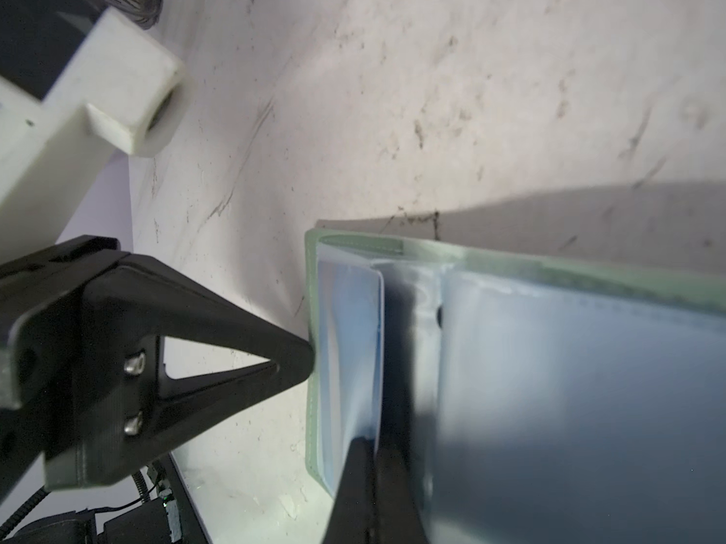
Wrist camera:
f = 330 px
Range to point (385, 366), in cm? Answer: Its depth is about 10.6 cm.
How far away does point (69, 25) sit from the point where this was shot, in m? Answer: Its depth is about 0.089 m.
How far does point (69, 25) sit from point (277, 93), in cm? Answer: I'd say 7.8 cm.
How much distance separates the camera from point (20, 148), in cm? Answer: About 8.8 cm.
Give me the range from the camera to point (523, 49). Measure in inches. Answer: Point (523, 49) sits about 2.9 in away.
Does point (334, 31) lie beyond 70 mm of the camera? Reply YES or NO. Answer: YES
